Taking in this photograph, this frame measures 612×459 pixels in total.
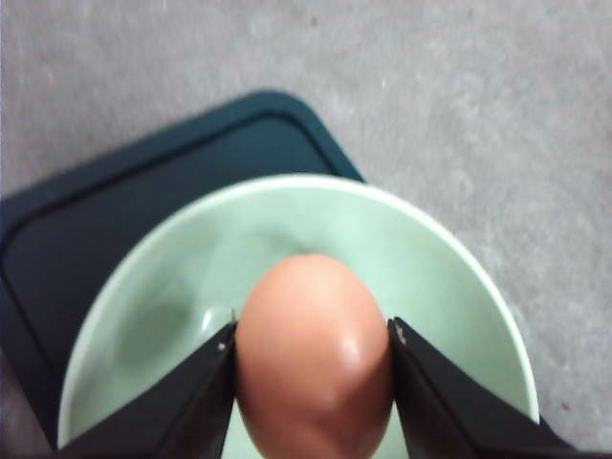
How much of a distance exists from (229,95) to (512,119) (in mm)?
167

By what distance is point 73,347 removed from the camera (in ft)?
0.549

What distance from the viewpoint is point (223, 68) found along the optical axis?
0.235m

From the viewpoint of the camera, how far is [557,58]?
0.290m

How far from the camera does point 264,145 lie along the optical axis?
21.7 cm

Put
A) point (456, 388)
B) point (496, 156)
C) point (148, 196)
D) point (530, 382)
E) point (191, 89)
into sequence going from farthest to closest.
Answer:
1. point (496, 156)
2. point (191, 89)
3. point (148, 196)
4. point (530, 382)
5. point (456, 388)

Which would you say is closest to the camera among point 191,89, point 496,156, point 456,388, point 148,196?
point 456,388

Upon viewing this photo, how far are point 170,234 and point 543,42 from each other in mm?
283

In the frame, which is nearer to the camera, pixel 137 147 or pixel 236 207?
pixel 236 207

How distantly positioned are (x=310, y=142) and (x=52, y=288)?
0.433ft

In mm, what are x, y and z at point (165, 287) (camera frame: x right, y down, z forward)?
(-50, 19, 142)

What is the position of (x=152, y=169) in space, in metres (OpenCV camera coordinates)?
(-0.076, -0.027, 0.201)

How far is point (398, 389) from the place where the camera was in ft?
0.360

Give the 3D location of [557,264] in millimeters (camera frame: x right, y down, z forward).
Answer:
(126, 19, 231)

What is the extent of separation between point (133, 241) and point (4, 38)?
0.426 feet

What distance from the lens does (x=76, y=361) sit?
117 millimetres

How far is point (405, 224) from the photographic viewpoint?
15.0 cm

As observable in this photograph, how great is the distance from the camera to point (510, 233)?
0.232 m

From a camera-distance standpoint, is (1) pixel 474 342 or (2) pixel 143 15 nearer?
(1) pixel 474 342

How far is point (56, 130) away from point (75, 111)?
13mm

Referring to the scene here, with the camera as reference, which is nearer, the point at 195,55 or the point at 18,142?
the point at 18,142

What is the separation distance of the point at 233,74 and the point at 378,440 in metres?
0.196

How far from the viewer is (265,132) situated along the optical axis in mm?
220
